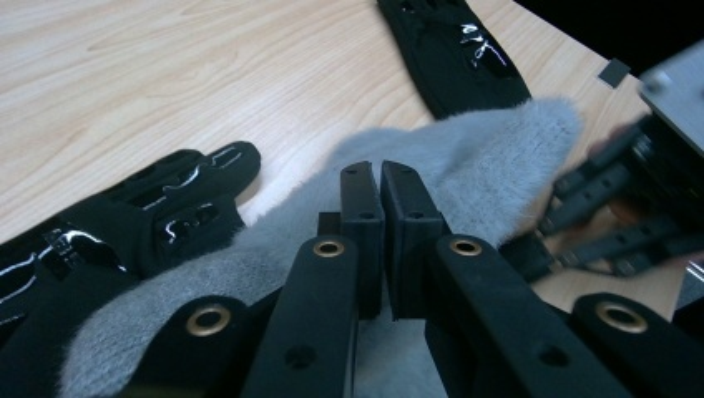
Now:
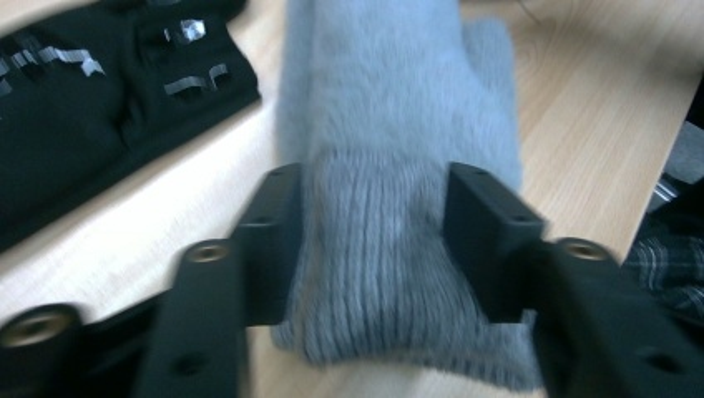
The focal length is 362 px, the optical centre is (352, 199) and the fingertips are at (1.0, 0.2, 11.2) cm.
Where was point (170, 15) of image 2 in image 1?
[186, 202]
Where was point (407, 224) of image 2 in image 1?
out of view
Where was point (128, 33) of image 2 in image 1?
[146, 224]
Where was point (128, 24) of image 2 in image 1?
[147, 214]
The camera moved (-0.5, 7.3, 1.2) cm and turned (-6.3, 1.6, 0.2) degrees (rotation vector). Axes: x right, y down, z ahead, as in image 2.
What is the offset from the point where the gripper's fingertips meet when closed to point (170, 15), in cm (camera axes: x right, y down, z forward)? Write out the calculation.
In image 1: (186, 202)
Lens distortion: small
Corrected for the turn = (186, 202) rotated by (6.3, -1.6, -0.2) degrees = (173, 162)
Disparity in y = 162 - 15 = 147 px
Pixels from centre = 162 - 199 = -37 px
Depth = (focal length * move down - pixels from centre * move ahead) / disparity = (362 * 7.3 - (-37) * 1.2) / 147 = (2642.6 - (-44.4)) / 147 = 2687 / 147 = 18.3 cm
Right of the camera ~ -9.4 cm
Down from the camera ~ -9.5 cm
From the fingertips = (right, down, depth) - fingertips = (-9.4, -9.5, 18.3) - (1.0, 0.2, 11.2) = (-10.4, -9.7, 7.1) cm
Would the fingertips close on that exact spot? no
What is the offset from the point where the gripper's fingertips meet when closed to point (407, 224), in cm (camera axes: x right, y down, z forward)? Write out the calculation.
In image 1: out of view, so can't triangulate
Depth by eye ~ 12.4 cm
Right of the camera = (x - centre x) * depth / focal length = (407 - 352) * 12.4 / 362 = 1.9 cm
Down from the camera = (y - centre y) * depth / focal length = (224 - 199) * 12.4 / 362 = 0.9 cm
From the fingertips = (right, down, depth) - fingertips = (1.9, 0.9, 12.4) - (1.0, 0.2, 11.2) = (0.9, 0.7, 1.2) cm
Would the fingertips close on that exact spot? maybe
